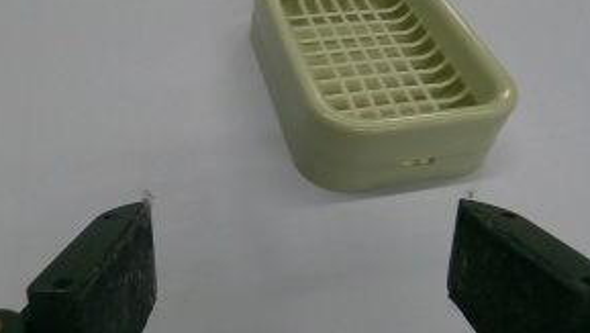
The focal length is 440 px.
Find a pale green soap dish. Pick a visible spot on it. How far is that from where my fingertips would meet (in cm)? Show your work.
Where the fingertips would meet: pixel (295, 234), depth: about 11.4 cm
Pale green soap dish: pixel (392, 88), depth: about 18.6 cm
Forward = object depth - fingertip depth = 18.6 - 11.4 = 7.2 cm
Right of the fingertips: about 4.7 cm
Down from the fingertips: about -5.6 cm
Straight-line distance = sqrt(forward^2 + right^2 + down^2) = sqrt(7.2^2 + 4.7^2 + (-5.6)^2) = 10.3 cm
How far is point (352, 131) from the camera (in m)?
0.156
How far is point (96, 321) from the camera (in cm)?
7.1
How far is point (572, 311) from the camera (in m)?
0.067
